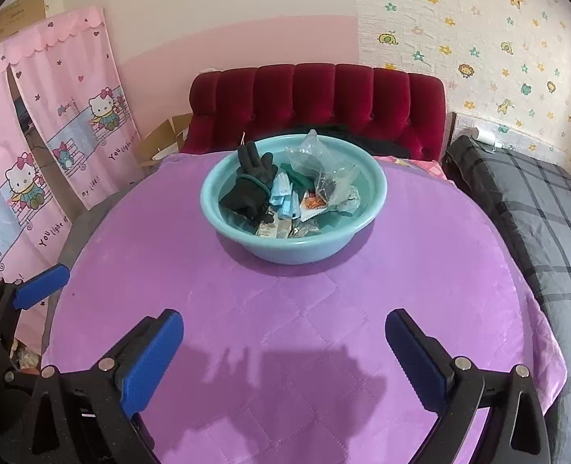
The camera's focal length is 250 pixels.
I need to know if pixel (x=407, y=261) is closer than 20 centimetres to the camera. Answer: nope
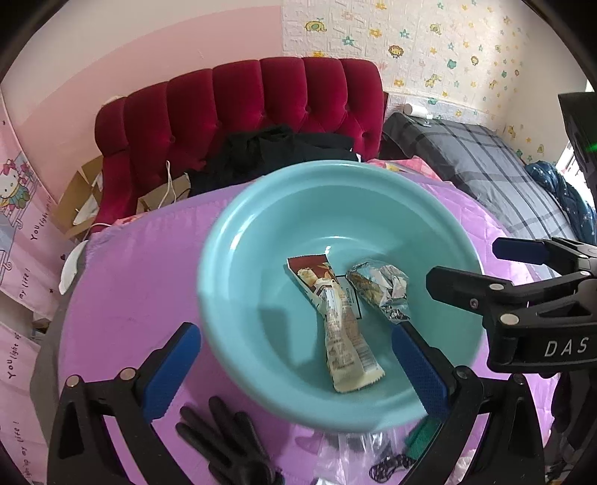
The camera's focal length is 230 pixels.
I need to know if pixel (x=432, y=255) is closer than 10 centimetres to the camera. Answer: nope
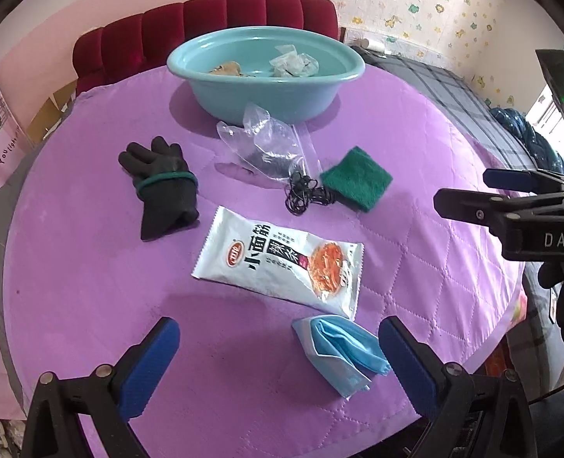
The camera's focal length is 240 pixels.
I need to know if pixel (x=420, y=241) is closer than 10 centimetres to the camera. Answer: nope
